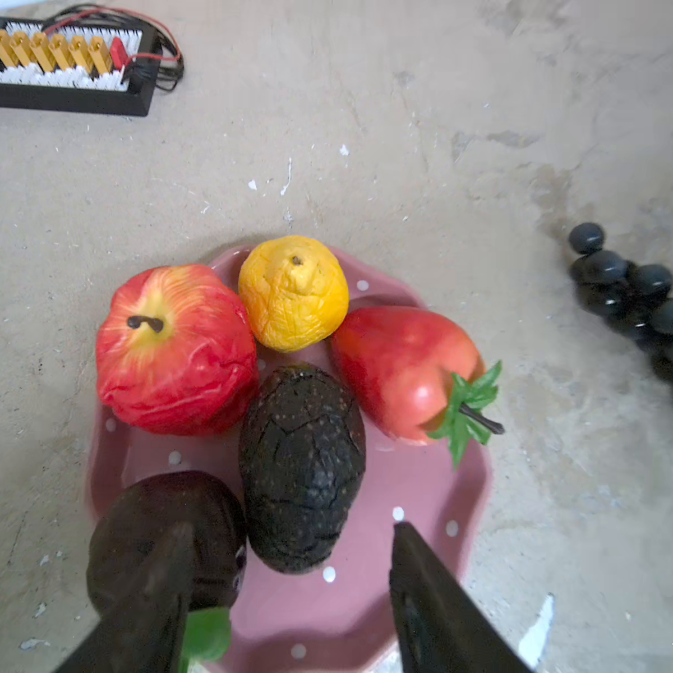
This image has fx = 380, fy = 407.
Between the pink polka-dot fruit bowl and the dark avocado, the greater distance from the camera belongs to the pink polka-dot fruit bowl.
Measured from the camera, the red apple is 14.2 cm away.
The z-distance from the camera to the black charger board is 27.8 cm.
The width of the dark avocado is 5.0 cm.
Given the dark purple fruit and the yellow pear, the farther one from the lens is the yellow pear.
